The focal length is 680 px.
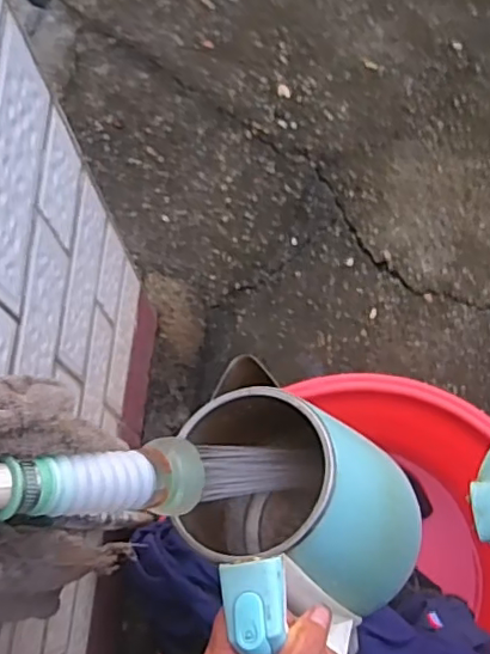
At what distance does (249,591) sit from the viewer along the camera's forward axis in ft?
1.14

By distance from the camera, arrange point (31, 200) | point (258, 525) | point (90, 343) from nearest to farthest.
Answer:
point (258, 525) → point (31, 200) → point (90, 343)

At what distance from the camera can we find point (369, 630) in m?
0.80

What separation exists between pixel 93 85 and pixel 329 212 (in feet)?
1.61

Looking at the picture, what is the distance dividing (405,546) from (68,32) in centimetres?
125.1

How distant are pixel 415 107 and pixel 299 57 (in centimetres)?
24.0

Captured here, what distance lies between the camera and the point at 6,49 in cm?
55.5

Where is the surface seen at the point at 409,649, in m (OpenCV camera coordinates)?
(0.209, 0.412, 0.789)

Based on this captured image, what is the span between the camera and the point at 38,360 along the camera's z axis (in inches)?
24.82

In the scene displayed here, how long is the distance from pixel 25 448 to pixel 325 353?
93.8cm

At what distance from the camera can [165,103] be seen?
4.460 ft

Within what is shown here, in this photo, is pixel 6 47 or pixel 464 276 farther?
pixel 464 276

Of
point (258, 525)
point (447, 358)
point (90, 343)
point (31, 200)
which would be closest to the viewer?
point (258, 525)

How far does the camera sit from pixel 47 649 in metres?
0.70

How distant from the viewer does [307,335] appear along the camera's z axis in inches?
47.18

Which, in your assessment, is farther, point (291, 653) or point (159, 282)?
point (159, 282)

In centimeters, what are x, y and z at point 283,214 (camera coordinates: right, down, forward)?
(7.5, -19.1, 126.8)

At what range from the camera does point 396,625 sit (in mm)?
823

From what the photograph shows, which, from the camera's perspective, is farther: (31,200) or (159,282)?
(159,282)

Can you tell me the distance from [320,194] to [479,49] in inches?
18.03

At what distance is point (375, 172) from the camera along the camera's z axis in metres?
1.29

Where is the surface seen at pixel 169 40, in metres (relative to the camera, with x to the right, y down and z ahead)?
(-0.130, -0.516, 1.411)

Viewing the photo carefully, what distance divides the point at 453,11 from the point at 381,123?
0.31m
